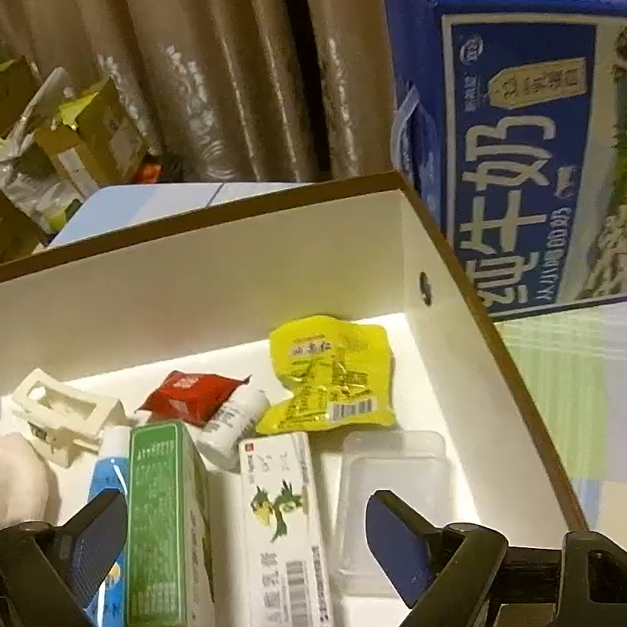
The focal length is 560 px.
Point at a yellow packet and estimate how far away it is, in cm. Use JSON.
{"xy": [336, 367], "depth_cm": 34.0}
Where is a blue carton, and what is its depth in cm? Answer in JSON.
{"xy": [584, 135], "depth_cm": 25.1}
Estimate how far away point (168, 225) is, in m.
0.317
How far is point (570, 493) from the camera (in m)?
0.164
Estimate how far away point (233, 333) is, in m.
0.385
